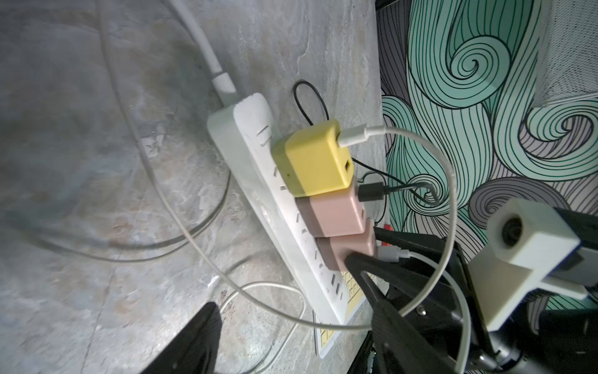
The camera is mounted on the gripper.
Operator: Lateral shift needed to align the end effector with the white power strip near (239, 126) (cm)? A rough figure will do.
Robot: 3 cm to the left
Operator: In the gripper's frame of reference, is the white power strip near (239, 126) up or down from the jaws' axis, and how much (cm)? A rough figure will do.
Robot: 6 cm up
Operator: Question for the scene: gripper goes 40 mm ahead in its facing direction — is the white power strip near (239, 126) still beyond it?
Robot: Yes
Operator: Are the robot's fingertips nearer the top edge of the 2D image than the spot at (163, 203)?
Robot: No
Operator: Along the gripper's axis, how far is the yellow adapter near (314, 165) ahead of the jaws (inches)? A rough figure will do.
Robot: ~3 in
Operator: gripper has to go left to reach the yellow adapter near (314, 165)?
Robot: No
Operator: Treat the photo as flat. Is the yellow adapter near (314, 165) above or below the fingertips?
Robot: Above
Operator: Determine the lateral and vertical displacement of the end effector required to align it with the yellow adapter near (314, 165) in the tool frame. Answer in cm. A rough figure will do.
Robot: 1 cm to the right, 4 cm up
